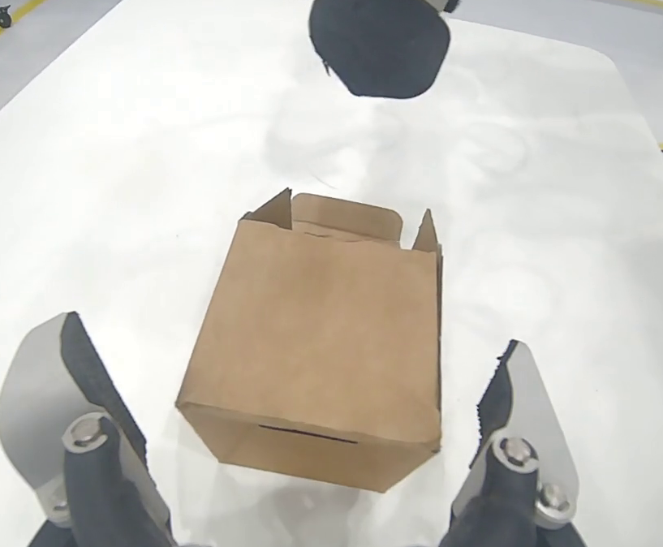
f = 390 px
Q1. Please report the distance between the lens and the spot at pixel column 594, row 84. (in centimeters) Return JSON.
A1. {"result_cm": 44.8}

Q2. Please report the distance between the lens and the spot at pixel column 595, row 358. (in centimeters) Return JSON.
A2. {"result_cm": 23.2}

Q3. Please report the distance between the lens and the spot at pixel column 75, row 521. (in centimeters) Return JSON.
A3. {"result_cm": 5.6}

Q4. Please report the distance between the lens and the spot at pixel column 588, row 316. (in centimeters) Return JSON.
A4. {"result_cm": 25.1}

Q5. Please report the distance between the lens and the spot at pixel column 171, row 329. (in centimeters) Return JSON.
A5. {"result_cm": 21.5}

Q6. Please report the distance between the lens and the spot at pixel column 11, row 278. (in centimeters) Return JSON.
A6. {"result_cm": 22.5}

